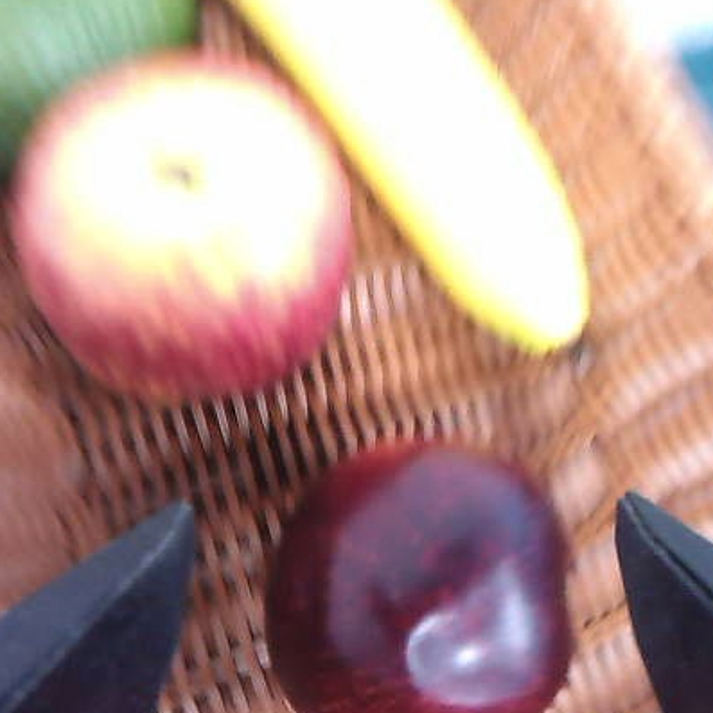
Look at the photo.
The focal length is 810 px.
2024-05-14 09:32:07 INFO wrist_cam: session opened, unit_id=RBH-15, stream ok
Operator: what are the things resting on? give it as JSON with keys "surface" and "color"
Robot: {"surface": "woven wicker", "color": "brown"}
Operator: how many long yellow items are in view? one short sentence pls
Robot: There is one long yellow item in view.
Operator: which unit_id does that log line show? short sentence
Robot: The unit_id in the log line is RBH-15.
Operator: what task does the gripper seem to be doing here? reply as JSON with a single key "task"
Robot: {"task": "picking up a dark red round item"}
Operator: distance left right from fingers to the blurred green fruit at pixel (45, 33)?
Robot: Estimate: 82 millimeters to the left.
